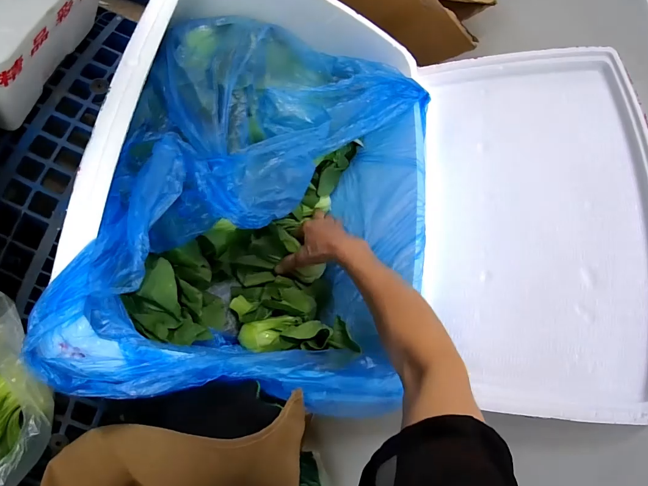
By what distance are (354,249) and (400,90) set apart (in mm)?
290

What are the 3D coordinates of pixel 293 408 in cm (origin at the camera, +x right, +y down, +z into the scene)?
(-1.7, 11.0, 23.5)

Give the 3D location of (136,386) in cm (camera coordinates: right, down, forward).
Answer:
(-14.1, 11.0, 24.7)

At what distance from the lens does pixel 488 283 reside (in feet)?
1.759

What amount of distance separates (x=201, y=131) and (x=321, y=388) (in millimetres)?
336

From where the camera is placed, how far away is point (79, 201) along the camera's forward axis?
26.8cm

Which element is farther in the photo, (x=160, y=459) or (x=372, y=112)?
(x=372, y=112)

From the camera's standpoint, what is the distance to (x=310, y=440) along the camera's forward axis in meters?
0.833

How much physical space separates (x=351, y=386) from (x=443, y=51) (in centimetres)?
82.8

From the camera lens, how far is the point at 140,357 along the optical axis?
10.73 inches

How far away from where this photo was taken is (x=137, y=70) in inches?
12.34

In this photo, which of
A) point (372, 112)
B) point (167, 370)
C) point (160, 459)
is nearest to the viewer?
point (160, 459)

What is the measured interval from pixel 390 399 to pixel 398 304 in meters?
0.147

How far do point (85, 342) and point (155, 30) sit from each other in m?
0.326

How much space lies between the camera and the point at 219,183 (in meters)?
0.405

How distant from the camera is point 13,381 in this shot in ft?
0.971

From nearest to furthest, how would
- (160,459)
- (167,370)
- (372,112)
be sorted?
1. (160,459)
2. (167,370)
3. (372,112)

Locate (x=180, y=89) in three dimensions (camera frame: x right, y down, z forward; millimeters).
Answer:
(-182, -213, 453)

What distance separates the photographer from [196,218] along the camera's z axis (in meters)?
0.433

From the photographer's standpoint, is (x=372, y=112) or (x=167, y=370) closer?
(x=167, y=370)

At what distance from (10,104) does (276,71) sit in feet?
1.373

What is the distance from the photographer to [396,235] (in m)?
0.552
